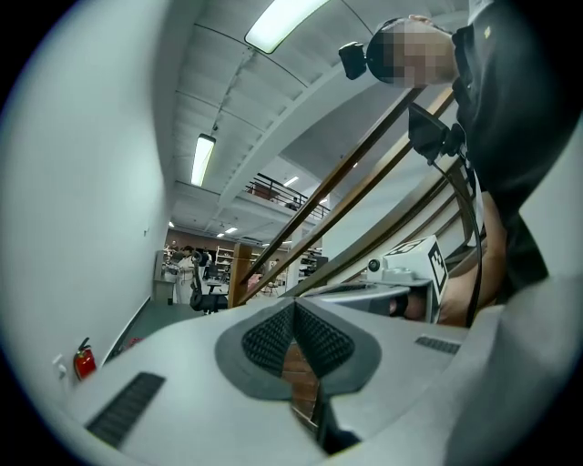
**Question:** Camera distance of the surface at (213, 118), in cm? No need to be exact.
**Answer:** 119 cm.

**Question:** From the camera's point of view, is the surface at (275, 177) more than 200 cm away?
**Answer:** Yep.

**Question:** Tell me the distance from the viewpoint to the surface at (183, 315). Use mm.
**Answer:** 1774 mm.

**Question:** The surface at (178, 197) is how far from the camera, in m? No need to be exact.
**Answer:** 3.12 m.

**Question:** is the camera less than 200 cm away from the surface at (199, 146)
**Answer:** Yep.

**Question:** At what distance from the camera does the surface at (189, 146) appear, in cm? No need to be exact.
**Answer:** 157 cm.

